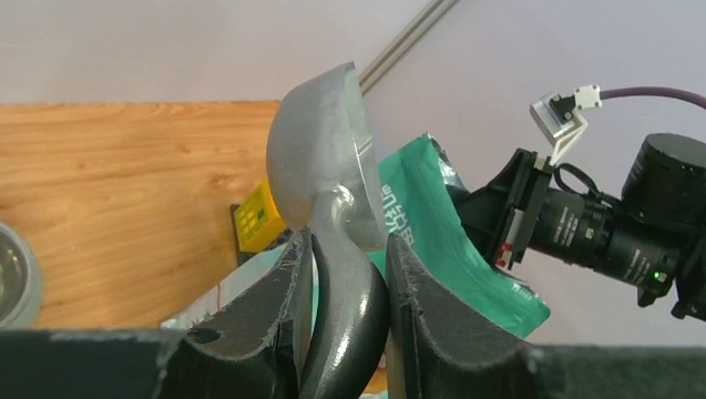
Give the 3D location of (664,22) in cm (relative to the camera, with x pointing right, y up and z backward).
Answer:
(45.5, 25.8, -68.2)

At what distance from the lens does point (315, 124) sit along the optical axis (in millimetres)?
176

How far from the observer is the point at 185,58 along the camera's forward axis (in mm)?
674

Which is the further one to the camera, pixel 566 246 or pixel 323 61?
pixel 323 61

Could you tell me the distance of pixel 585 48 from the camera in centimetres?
75.4

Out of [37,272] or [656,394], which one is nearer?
[656,394]

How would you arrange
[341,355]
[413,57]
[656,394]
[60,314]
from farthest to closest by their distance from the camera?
1. [413,57]
2. [60,314]
3. [341,355]
4. [656,394]

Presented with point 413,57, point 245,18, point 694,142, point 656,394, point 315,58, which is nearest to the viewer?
point 656,394

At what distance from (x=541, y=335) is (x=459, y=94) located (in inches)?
18.64

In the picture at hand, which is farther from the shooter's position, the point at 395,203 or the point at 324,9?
the point at 324,9

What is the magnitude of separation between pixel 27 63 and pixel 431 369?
0.64m

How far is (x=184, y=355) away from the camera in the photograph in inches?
1.55

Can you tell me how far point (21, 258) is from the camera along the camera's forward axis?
45.9 centimetres

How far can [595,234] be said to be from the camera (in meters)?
0.37

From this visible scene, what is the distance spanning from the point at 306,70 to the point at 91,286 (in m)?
0.52

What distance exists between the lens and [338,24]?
79.8cm

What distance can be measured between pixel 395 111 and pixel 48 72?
0.62 meters

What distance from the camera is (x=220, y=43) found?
685mm

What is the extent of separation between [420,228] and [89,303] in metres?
0.38

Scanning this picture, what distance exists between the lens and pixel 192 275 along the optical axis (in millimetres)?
621

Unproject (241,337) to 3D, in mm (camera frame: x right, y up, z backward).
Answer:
(-17, -21, -73)

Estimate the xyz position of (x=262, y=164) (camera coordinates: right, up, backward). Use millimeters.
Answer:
(-153, 59, -804)

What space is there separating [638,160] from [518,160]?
8.8 centimetres
